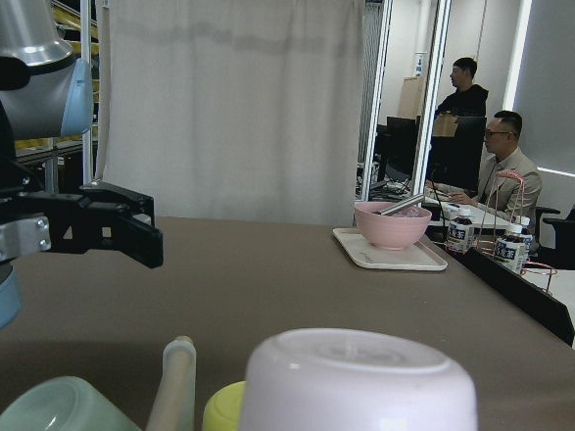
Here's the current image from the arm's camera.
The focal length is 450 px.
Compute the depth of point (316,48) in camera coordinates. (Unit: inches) approx. 73.6 in
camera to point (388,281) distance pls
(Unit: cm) approx. 92.7 cm
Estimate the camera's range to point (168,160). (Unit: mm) approx. 1874 mm
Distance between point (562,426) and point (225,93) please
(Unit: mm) approx. 1646 mm
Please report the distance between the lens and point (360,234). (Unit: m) approx. 1.275 m
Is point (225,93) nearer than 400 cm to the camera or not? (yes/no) yes
